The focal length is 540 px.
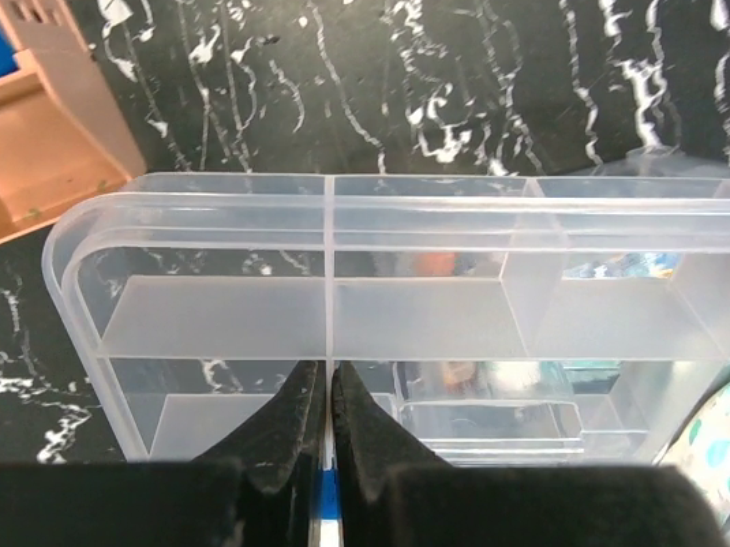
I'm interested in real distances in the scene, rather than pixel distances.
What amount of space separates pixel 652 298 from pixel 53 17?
27.5 cm

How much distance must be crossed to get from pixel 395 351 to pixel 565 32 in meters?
0.270

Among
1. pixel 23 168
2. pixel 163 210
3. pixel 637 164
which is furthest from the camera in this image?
pixel 637 164

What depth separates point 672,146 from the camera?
1.197 feet

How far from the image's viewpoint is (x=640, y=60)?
1.108 feet

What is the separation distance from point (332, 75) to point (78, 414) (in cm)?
27.5

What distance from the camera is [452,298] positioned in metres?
0.148

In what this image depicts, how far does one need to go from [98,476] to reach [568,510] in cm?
2.9

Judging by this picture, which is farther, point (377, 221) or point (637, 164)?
point (637, 164)

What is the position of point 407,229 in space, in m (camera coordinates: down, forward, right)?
(-0.009, 0.108, 0.008)

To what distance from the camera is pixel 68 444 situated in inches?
13.98

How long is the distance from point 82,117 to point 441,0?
0.652ft

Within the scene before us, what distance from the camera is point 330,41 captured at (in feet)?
0.971

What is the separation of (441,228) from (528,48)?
0.257 metres

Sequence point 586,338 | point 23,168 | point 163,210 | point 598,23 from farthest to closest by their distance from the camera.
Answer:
point 598,23 > point 23,168 > point 586,338 > point 163,210

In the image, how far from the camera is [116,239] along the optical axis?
0.351 feet

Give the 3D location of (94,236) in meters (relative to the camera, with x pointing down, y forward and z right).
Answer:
(-0.008, 0.107, -0.056)

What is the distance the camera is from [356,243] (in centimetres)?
10.7

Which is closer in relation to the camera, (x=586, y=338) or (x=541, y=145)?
(x=586, y=338)

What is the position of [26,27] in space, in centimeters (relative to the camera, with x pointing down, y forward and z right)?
(-9.6, 20.3, -13.2)

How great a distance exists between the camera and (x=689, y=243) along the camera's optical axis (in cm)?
11.4

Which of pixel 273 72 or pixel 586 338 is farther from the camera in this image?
pixel 273 72

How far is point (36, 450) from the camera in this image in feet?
1.156
